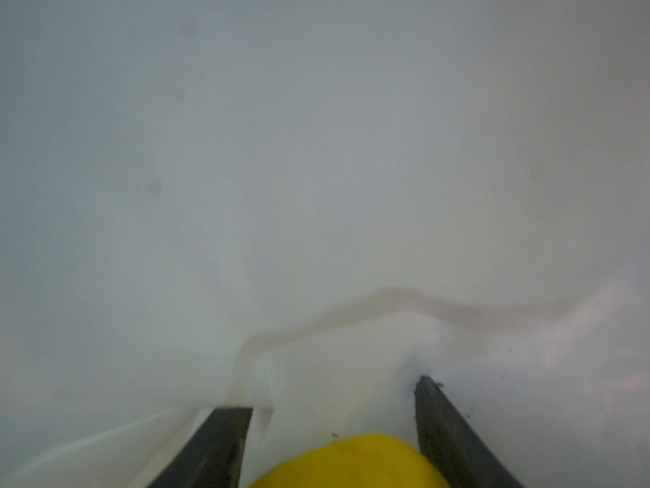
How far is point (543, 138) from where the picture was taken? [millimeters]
approx. 122 millimeters

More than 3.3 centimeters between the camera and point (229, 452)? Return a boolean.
true

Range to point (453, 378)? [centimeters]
approx. 10.4 centimeters

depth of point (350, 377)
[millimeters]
approx. 122 millimeters

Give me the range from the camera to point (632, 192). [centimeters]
approx. 10.0 centimeters

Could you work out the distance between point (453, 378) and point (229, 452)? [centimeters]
approx. 8.1 centimeters

